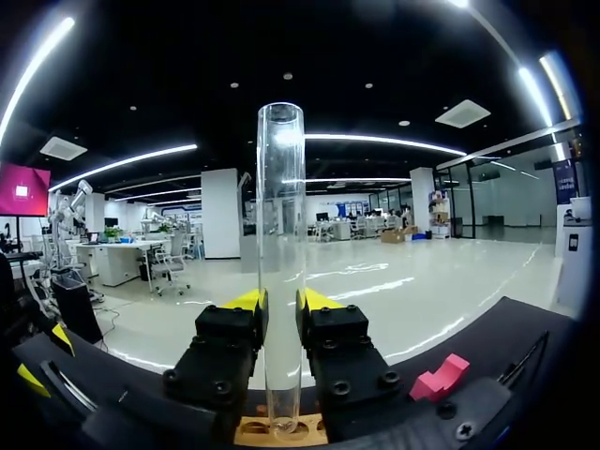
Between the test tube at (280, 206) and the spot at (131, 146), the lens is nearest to the test tube at (280, 206).
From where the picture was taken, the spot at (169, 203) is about 5.33 m away.
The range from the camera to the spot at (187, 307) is 2.08 m.
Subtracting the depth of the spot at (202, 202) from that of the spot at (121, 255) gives -2.25 m.
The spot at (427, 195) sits 4.96 m from the camera.
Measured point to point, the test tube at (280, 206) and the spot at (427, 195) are 6.53 m apart.
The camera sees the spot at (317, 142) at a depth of 4.00 m.
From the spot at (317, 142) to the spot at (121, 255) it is 4.51 m.
